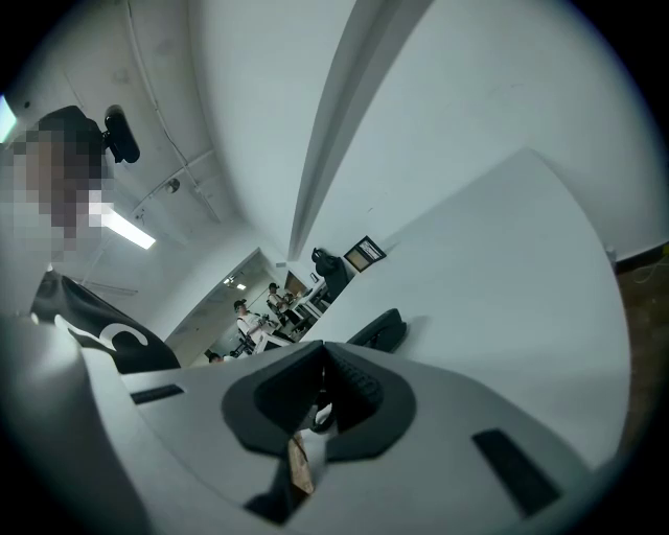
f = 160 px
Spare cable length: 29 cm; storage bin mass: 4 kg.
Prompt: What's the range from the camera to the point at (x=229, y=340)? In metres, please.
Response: ~3.75 m.

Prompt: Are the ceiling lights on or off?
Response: On.

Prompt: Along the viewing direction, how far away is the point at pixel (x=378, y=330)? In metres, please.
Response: ~0.25 m.

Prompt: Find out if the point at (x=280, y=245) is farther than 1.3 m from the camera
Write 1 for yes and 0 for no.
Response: 1

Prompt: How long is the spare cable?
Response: The spare cable is 29 cm long.

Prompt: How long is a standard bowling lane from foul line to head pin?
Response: It is 60 feet, or about 18.3 metres, long.

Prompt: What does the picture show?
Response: A tilted fisheye view from a gripper over a white table in a white-walled room, with a person with a blurred face nearby and others seated in the background.

